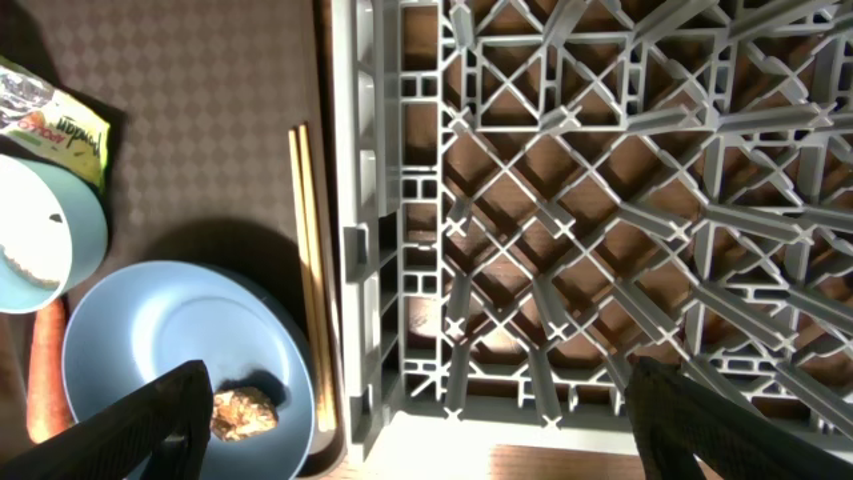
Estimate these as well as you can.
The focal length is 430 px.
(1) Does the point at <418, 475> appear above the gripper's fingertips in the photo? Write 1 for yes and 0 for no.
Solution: 0.
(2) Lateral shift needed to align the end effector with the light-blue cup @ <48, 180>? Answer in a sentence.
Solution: With respect to the gripper tips, the lateral displacement of the light-blue cup @ <48, 180> is 27.0 cm to the left.
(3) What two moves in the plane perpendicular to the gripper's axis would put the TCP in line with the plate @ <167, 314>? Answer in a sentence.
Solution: To center the plate @ <167, 314> on the tool axis, the gripper moves 21.1 cm to the left and 13.2 cm down.
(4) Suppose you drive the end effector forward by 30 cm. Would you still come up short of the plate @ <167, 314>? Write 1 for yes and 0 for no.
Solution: 0
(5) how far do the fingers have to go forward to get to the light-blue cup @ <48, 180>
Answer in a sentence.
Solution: To be level with the light-blue cup @ <48, 180>, the gripper must still advance 22.3 cm.
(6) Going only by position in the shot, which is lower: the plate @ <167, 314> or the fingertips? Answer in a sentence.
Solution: The fingertips are lower in the shot.
